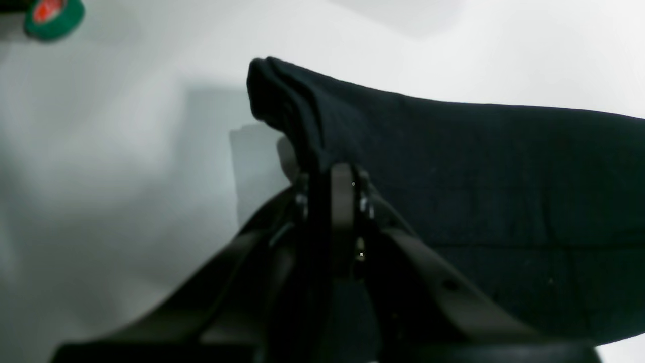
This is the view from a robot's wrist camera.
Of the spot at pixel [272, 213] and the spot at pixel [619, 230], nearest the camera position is the spot at pixel [272, 213].
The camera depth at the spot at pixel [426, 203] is 7 in.
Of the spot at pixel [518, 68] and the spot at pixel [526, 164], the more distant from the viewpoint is the spot at pixel [518, 68].
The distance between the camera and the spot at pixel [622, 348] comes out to 7 in.
